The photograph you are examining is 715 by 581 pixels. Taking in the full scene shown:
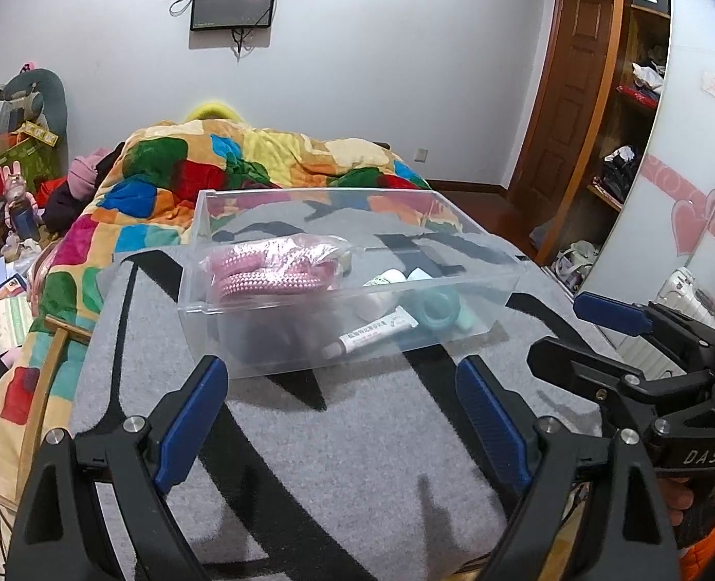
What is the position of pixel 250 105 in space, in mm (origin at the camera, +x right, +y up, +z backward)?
(-557, 968, -1380)

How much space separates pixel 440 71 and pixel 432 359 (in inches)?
77.59

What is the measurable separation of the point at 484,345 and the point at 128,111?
5.940 feet

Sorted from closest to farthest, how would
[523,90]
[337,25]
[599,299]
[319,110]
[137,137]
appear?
[599,299] < [137,137] < [337,25] < [319,110] < [523,90]

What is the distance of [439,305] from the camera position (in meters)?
0.216

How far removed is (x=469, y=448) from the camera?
7.18 inches

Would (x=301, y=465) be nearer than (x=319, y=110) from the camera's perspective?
Yes

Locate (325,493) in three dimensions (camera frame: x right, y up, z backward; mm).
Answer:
(-16, -115, -151)

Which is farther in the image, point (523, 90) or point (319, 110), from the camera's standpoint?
point (523, 90)

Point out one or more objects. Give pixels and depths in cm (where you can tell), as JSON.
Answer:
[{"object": "patchwork quilt", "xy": [178, 166], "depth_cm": 58.1}, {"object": "small white bottle", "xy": [382, 278]}]

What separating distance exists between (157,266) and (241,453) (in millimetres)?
215

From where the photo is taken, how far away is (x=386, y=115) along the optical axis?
5.533ft

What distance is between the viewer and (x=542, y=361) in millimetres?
115

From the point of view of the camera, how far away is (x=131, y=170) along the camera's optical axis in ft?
1.734

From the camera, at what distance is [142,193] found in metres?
0.526

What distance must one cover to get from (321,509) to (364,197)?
0.277 meters

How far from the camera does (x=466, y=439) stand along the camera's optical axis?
0.188m

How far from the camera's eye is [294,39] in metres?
1.203
